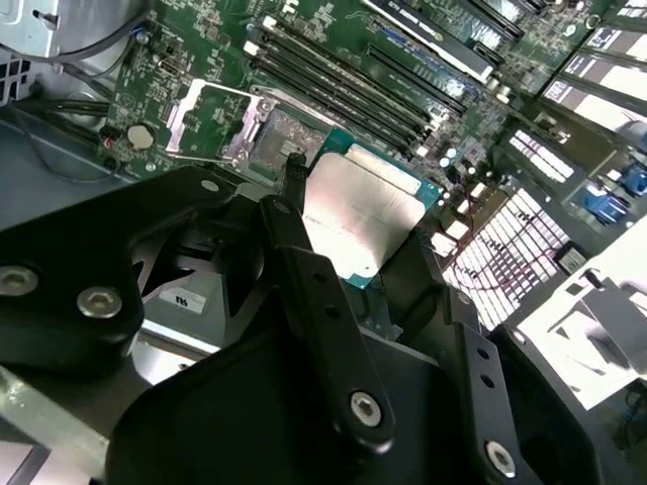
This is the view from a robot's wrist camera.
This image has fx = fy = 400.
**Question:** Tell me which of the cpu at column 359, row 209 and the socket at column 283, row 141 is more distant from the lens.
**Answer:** Comparing how far the cpu at column 359, row 209 and the socket at column 283, row 141 are from the camera, the farther is the socket.

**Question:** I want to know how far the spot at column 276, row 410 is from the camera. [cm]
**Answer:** The depth of the spot at column 276, row 410 is 6.3 centimetres.

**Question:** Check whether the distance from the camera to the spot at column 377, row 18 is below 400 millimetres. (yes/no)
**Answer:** Yes

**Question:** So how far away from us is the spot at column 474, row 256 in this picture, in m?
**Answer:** The spot at column 474, row 256 appears at a camera distance of 0.325 metres.

